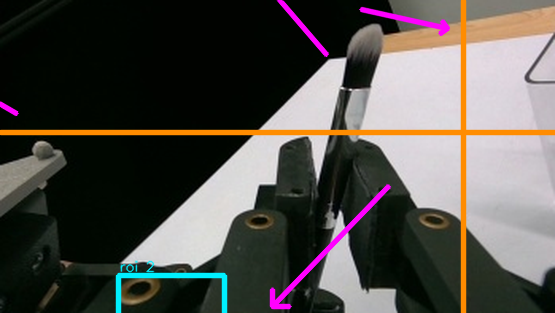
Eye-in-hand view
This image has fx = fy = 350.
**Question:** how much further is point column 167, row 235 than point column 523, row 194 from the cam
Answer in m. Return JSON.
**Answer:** {"result_m": 0.229}

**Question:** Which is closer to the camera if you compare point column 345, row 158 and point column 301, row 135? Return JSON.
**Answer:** {"result": "point column 345, row 158"}

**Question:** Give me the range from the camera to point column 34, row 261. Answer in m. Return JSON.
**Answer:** {"result_m": 0.122}

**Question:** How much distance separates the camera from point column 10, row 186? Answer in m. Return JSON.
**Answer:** {"result_m": 0.112}

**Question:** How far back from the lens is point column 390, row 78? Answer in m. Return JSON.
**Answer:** {"result_m": 0.437}

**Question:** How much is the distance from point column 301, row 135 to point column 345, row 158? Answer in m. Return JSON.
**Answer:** {"result_m": 0.374}

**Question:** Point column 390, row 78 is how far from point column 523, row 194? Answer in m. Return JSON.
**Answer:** {"result_m": 0.250}

